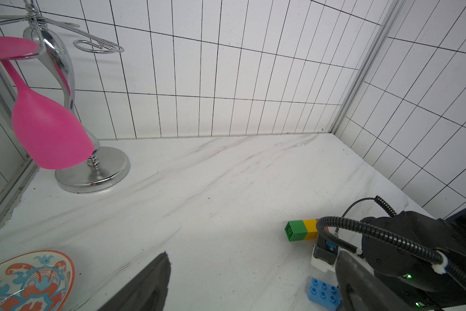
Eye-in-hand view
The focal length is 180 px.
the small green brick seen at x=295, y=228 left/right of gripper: Right.
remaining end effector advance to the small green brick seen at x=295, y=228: 23 centimetres.
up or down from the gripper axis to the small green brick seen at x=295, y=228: Down.
